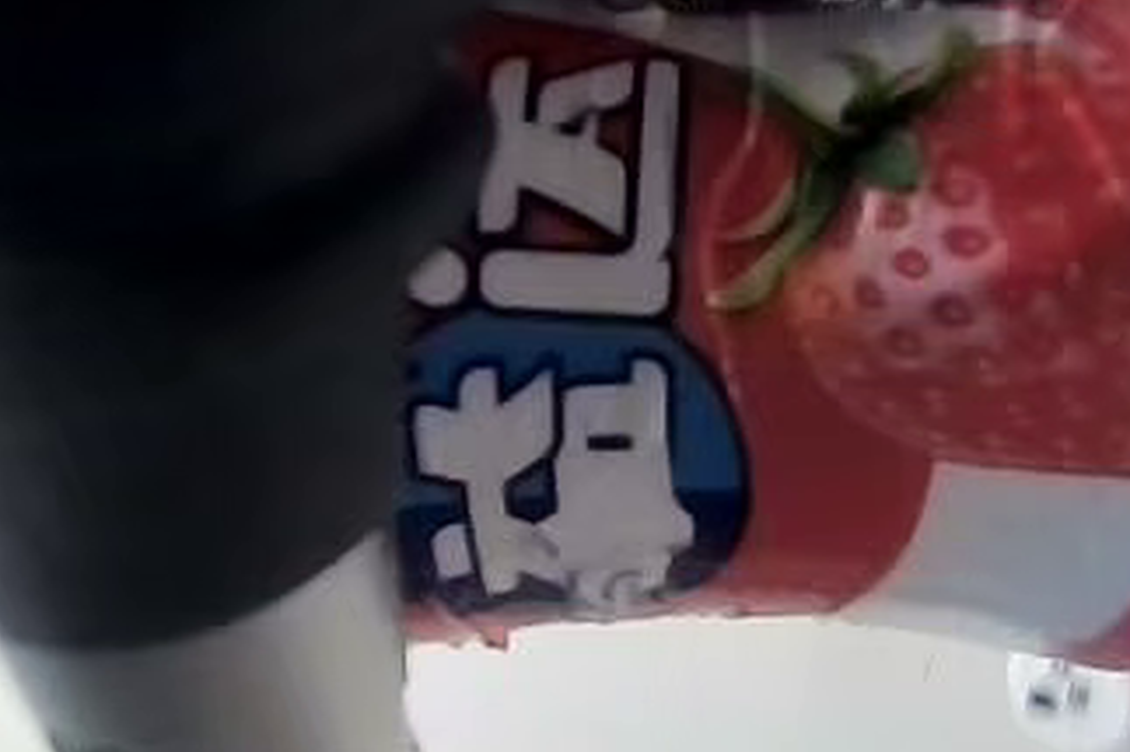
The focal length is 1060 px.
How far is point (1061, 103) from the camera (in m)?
0.084
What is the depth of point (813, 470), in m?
0.088
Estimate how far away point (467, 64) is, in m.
0.083
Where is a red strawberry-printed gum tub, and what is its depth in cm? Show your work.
Position in the image: (876, 313)
Edges: (858, 617), (882, 9)
Size in pixels = √((882 − 858)² + (617 − 9)²) = 608 px
True size ≈ 5.1 cm
Distance = focal length × true size / size in pixels = 1060 × 5.1 / 608 = 8.9 cm
